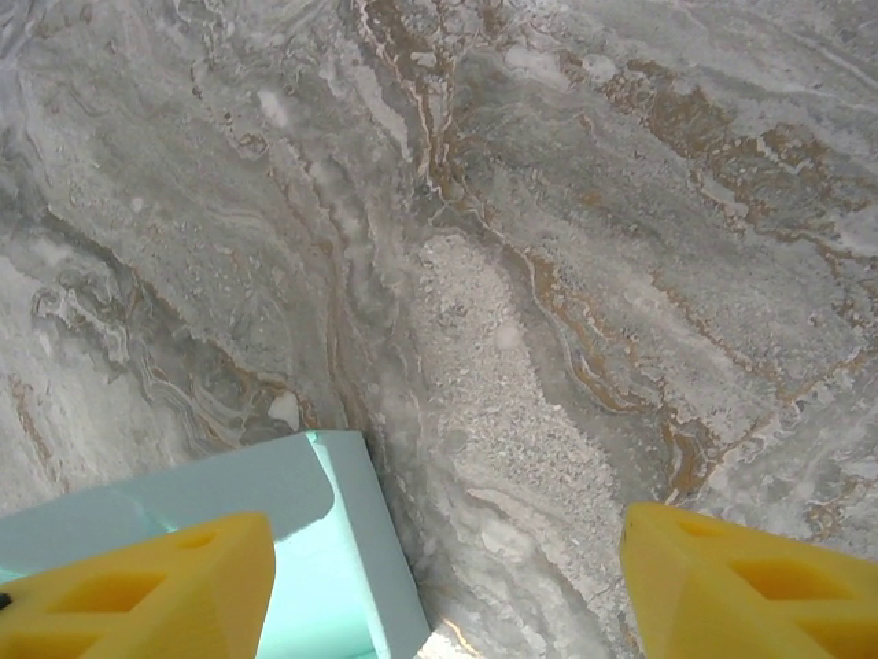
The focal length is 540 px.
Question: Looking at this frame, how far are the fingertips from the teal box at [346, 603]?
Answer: Distance is 201 mm.

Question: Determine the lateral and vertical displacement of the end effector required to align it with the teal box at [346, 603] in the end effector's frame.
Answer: The gripper should go 47 mm left and 161 mm down.

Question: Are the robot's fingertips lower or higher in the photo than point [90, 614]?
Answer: In the photo, the robot's fingertips appear higher than point [90, 614].

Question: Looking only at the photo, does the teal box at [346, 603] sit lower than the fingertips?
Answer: Yes.

